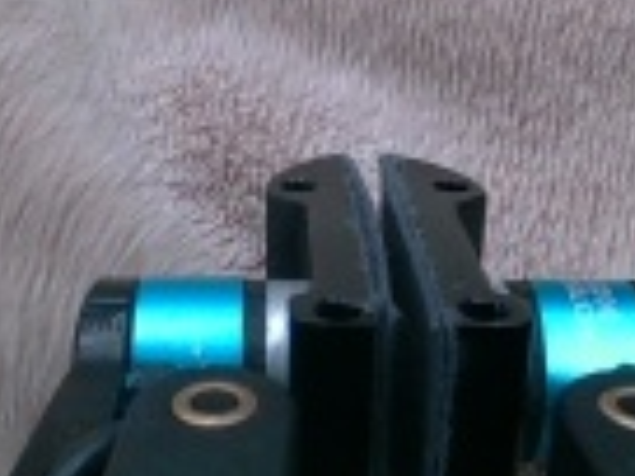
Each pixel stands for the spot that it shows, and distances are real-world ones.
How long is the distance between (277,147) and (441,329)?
0.054m

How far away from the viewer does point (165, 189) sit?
0.120 meters

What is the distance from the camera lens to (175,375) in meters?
0.075

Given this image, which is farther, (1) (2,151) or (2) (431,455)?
(1) (2,151)

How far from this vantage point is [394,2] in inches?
5.89

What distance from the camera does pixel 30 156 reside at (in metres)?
0.129

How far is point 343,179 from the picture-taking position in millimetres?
103

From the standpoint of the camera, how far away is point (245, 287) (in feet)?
0.284

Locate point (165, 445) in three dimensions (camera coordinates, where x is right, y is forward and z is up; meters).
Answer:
(-0.010, 0.068, -0.014)

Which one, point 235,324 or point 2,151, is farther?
point 2,151

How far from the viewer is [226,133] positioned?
129 mm

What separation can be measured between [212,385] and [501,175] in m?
0.071

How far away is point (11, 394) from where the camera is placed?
0.338 feet

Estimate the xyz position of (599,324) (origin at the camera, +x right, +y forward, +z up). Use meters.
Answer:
(0.023, 0.084, -0.007)

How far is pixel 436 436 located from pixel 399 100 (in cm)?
7.1

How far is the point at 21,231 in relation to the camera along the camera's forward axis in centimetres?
12.0

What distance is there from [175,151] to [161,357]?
48mm

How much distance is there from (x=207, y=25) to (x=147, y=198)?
0.038 metres

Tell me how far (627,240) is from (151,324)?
7.1 centimetres

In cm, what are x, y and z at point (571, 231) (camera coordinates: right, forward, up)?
(3.2, 12.9, 0.1)
